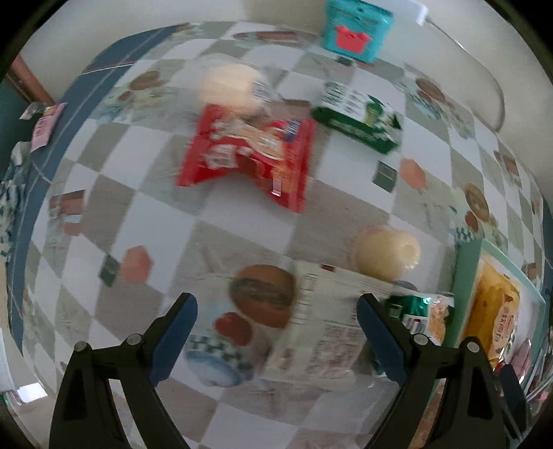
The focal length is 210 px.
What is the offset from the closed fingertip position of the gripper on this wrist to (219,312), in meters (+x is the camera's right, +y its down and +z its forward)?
(-0.037, 0.015, 0.003)

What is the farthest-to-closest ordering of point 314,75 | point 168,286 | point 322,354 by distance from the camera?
point 314,75 → point 168,286 → point 322,354

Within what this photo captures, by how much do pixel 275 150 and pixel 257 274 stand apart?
3.11 inches

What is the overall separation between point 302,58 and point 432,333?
298mm

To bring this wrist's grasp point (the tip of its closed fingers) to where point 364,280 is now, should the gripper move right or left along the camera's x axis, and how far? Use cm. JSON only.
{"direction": "right", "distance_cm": 5.1}

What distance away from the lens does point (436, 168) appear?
6.17 inches

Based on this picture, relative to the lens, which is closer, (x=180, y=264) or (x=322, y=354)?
(x=322, y=354)

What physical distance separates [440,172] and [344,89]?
0.121 m

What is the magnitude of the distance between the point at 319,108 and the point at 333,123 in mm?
17

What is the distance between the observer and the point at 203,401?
0.389 ft

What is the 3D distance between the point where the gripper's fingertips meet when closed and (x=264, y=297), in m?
0.010

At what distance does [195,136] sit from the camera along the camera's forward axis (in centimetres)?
13.0

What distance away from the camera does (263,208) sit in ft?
0.483

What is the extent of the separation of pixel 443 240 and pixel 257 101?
0.192 m

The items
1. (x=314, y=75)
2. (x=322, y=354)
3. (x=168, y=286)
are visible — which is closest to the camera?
(x=322, y=354)

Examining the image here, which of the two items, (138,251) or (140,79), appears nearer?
(138,251)

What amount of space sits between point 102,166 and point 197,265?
0.155 m

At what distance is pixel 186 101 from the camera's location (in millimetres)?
168

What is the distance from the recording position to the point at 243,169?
11.9cm

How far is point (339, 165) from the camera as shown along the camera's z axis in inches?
6.06

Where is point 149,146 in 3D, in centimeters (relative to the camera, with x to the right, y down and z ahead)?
(-11.6, -8.3, 15.7)

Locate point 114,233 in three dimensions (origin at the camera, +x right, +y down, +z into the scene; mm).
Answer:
(-136, -4, 142)

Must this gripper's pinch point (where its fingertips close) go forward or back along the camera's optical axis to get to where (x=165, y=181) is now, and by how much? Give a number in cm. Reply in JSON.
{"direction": "forward", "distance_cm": 2.0}

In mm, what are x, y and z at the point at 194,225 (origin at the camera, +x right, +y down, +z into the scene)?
(-58, -9, 144)

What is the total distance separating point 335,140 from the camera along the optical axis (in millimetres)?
159

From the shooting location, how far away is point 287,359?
0.119 metres
